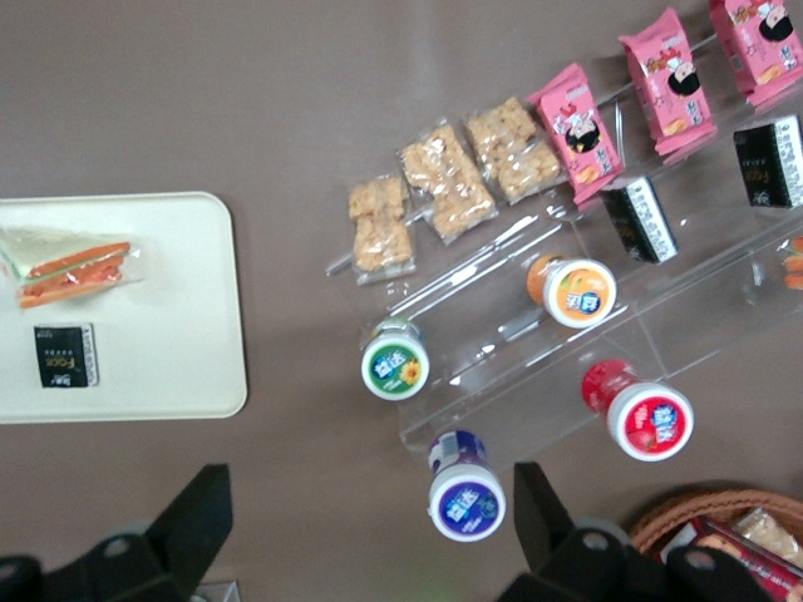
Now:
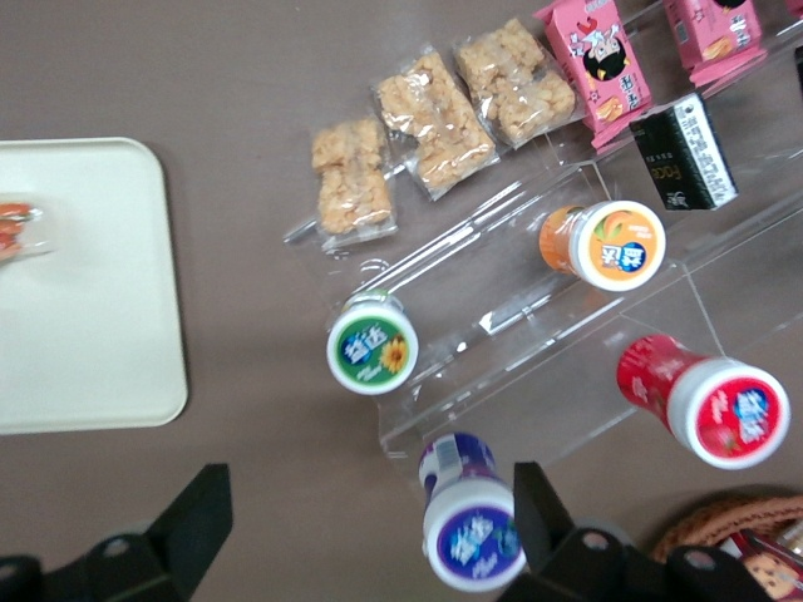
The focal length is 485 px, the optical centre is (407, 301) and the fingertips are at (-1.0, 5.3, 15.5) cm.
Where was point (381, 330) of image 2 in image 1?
[402, 354]
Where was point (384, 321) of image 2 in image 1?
[404, 347]
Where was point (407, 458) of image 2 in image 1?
[420, 447]
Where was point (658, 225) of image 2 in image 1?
[609, 279]
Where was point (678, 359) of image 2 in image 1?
[620, 380]
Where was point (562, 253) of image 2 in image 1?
[541, 295]
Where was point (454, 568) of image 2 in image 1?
[450, 524]
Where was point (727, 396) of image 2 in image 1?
[646, 410]
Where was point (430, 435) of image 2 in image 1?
[439, 431]
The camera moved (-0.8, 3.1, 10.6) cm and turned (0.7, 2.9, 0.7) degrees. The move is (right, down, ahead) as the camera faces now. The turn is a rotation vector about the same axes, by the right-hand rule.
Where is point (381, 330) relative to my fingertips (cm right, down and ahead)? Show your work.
Match in image 1: (402, 354)
Lens distortion: small
Without the rotation = (402, 354) rotated by (-0.7, -2.9, -0.7) degrees = (378, 360)
Disparity in y = 360 - 330 = 30 px
Pixels from centre = 360 - 301 = 59 px
Depth = (focal length * move down - pixels from centre * move ahead) / disparity = (485 * 3.1 - 59 * 10.6) / 30 = (1503.5 - 625.4) / 30 = 878.1 / 30 = 29.3 cm
Right of the camera = (x - centre x) * depth / focal length = (381 - 407) * 29.3 / 485 = -1.6 cm
Down from the camera = (y - centre y) * depth / focal length = (330 - 301) * 29.3 / 485 = 1.8 cm
Offset = (right, down, depth) - fingertips = (-1.6, 1.8, 29.3) - (-1.0, 5.3, 15.5) = (-0.6, -3.5, 13.8) cm
If I closed now, would that point be between the fingertips? no
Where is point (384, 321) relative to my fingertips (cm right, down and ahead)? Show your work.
Match in image 1: (404, 347)
Lens distortion: small
Without the rotation = (404, 347) rotated by (-0.7, -2.9, -0.7) degrees = (380, 353)
Disparity in y = 353 - 321 = 32 px
Pixels from centre = 353 - 301 = 52 px
Depth = (focal length * move down - pixels from centre * move ahead) / disparity = (485 * 3.1 - 52 * 10.6) / 32 = (1503.5 - 551.2) / 32 = 952.3 / 32 = 29.8 cm
Right of the camera = (x - centre x) * depth / focal length = (384 - 407) * 29.8 / 485 = -1.4 cm
Down from the camera = (y - centre y) * depth / focal length = (321 - 301) * 29.8 / 485 = 1.2 cm
Offset = (right, down, depth) - fingertips = (-1.4, 1.2, 29.8) - (-1.0, 5.3, 15.5) = (-0.4, -4.1, 14.3) cm
If I closed now, would that point be between the fingertips? no
